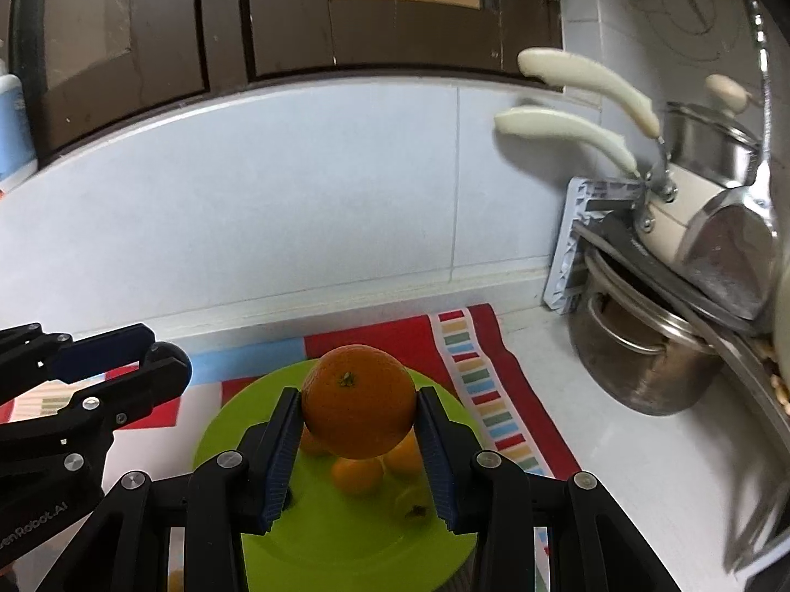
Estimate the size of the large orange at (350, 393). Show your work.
True size ≈ 4.0 cm
Opposite edges: (318, 361), (399, 441)
Size in the image = √((399 - 318)² + (441 - 361)²) = 114 px
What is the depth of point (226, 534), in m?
0.053
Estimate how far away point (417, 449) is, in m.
0.214
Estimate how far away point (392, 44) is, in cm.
25.5
